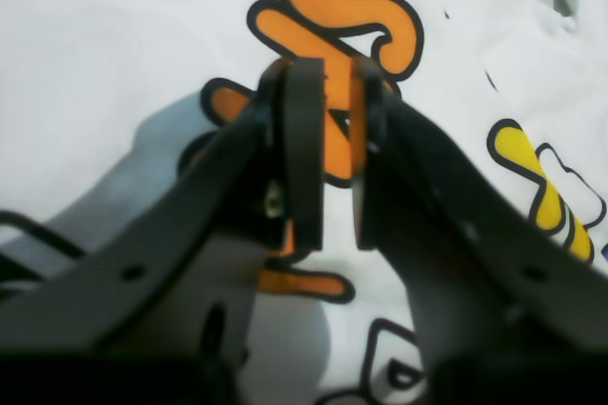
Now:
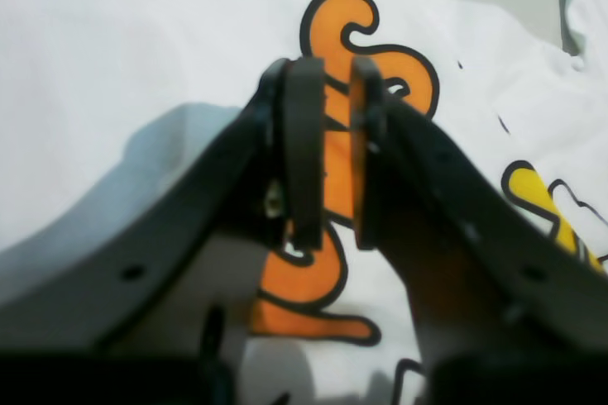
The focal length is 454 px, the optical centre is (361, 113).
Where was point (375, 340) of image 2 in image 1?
[349, 298]
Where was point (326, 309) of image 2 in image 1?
[296, 265]
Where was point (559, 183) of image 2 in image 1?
[546, 147]
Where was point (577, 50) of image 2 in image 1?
[569, 10]
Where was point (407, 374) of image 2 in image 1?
[382, 333]
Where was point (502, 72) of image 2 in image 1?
[490, 27]
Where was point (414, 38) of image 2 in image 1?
out of view
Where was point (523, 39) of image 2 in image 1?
out of view
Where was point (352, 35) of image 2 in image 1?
out of view
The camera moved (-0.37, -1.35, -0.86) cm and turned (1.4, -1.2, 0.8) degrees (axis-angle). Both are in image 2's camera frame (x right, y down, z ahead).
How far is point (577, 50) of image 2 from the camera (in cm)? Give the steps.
Match in image 1: (569, 10)
Lens distortion: small
Corrected for the turn = (569, 10) rotated by (-1.4, 1.2, -0.8) degrees = (578, 18)
Shift in y = 18 − 50 = -32 px
Pixels from centre = 18 − 113 = -95 px
Depth = (focal length × move down − pixels from centre × move ahead) / shift = (454 × (-1.35) − (-95) × (-0.86)) / (-32) = (-612.9 − 81.7) / (-32) = -694.6 / (-32) = 21.7 cm
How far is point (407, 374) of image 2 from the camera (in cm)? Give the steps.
Match in image 1: (382, 333)
Lens distortion: small
Corrected for the turn = (382, 333) rotated by (-1.4, 1.2, -0.8) degrees = (395, 347)
Shift in y = 347 − 374 = -27 px
Pixels from centre = 347 − 113 = 234 px
Depth = (focal length × move down − pixels from centre × move ahead) / shift = (454 × (-1.35) − 234 × (-0.86)) / (-27) = (-612.9 − (-201.24)) / (-27) = -411.66 / (-27) = 15.2 cm
